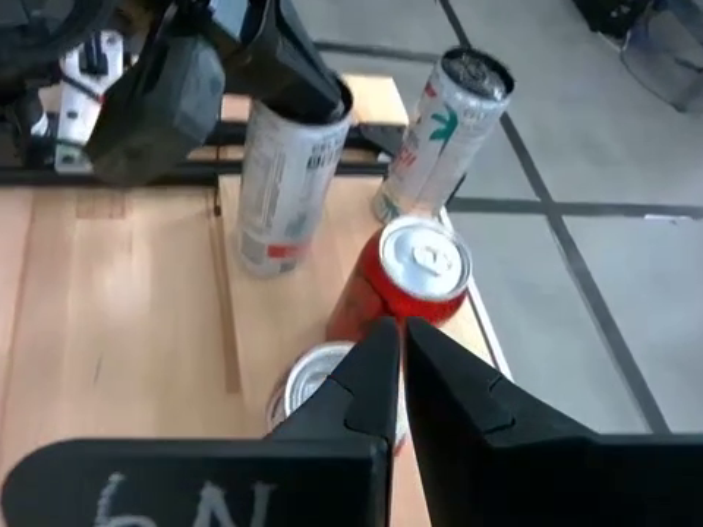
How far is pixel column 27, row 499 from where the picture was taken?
Estimated at 3.5 centimetres.
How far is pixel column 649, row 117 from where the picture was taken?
Estimated at 248.8 centimetres.
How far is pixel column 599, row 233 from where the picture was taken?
Estimated at 187.4 centimetres.
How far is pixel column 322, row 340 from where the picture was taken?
Estimated at 35.3 centimetres.
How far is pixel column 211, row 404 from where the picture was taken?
Estimated at 35.3 centimetres.
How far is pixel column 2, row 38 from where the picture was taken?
Estimated at 30.1 centimetres.
